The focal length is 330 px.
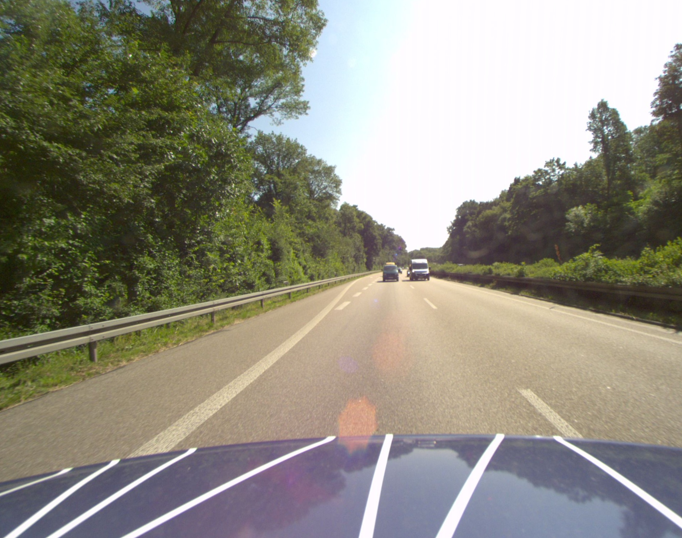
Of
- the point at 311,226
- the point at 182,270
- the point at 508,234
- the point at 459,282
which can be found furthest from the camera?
the point at 508,234

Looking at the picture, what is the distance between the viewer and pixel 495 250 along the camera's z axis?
6339 cm

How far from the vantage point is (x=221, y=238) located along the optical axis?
556 inches

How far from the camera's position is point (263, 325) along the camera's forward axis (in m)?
10.7

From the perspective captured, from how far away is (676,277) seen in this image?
7246 millimetres

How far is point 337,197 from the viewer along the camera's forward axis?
70.2 metres

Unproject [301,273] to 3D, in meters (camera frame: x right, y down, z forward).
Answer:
(-2.75, 0.35, 26.19)

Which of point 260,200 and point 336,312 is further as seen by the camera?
point 260,200

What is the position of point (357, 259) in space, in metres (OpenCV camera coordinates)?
(4.26, -2.05, 72.74)

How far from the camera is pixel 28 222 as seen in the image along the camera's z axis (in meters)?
7.77

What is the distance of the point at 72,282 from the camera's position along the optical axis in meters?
8.33

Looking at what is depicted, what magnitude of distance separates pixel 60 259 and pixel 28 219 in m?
0.96

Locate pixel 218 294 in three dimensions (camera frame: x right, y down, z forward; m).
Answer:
(-4.76, 1.03, 14.19)

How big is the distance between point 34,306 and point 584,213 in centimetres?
4919

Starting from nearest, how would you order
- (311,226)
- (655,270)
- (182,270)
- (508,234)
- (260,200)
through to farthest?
(655,270) → (182,270) → (311,226) → (508,234) → (260,200)

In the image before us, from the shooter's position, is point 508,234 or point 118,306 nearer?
point 118,306

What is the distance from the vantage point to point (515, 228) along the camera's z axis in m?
51.6

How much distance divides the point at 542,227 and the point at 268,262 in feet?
148

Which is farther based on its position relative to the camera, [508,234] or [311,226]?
[508,234]

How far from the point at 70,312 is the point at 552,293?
16.6m

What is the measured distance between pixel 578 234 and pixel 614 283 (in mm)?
36773

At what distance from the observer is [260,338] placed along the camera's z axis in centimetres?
869

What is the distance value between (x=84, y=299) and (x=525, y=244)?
55.6m
